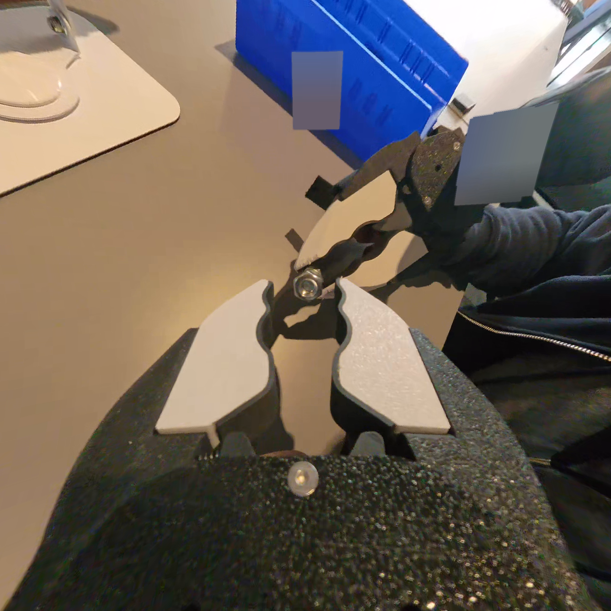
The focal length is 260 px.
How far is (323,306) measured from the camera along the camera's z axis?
26.8cm

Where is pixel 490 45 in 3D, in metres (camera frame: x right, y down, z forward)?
(0.596, -0.838, 0.825)

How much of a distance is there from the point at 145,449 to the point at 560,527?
272 millimetres

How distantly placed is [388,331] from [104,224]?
0.247m

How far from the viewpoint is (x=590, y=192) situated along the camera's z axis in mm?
1113

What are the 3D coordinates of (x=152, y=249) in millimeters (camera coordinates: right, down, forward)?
(-133, -48, 223)

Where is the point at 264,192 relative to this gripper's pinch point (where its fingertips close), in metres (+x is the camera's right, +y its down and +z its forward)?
(-0.046, -0.117, 0.148)

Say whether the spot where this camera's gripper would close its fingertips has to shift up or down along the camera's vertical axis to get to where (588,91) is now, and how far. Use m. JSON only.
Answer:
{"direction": "up", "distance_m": 0.073}

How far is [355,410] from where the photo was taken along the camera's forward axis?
0.224 ft

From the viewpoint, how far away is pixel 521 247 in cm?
31.0

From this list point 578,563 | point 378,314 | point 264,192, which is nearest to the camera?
point 378,314

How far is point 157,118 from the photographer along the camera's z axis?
10.49 inches

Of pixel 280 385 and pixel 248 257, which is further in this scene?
pixel 248 257

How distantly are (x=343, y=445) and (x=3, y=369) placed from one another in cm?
24.9

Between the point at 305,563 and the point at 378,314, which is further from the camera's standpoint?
the point at 378,314

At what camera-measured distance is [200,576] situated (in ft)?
0.125

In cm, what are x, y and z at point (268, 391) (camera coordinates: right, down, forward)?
(-1.0, 2.4, 7.0)

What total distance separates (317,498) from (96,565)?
0.035 m

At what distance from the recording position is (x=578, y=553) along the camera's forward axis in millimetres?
165

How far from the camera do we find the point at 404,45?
1.324ft

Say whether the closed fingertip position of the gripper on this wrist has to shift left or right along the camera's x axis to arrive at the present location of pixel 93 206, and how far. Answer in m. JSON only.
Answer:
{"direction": "left", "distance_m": 0.179}

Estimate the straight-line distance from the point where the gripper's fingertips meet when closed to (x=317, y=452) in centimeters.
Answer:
15.5

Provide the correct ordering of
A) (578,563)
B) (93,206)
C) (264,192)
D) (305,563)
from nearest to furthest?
(305,563), (578,563), (93,206), (264,192)

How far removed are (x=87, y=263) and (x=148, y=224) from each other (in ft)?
0.189

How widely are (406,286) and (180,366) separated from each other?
29.7cm

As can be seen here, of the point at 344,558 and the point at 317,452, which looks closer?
the point at 344,558

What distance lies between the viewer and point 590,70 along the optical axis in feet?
3.772
